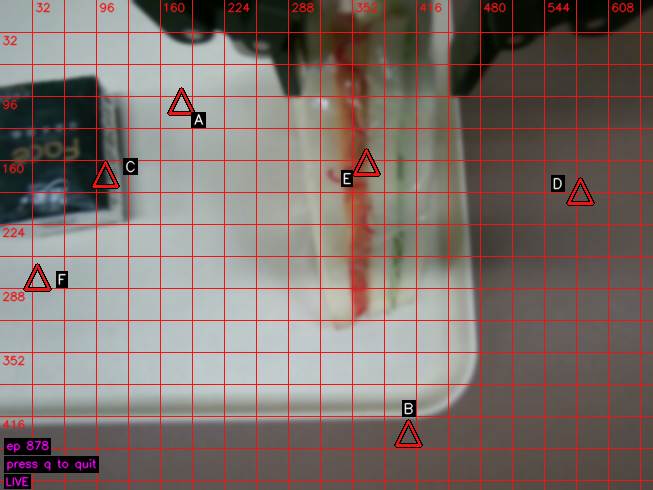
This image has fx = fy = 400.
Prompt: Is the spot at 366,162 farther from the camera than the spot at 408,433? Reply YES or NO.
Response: NO

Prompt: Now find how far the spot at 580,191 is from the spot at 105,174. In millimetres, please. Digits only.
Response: 266

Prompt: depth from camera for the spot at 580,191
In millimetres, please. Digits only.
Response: 230

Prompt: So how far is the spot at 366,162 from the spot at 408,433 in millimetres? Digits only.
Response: 144

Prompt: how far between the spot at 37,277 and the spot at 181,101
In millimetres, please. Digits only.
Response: 124

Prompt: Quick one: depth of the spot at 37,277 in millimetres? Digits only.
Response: 211

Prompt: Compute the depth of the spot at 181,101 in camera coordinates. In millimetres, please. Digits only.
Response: 229

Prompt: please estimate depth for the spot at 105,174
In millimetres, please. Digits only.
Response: 207

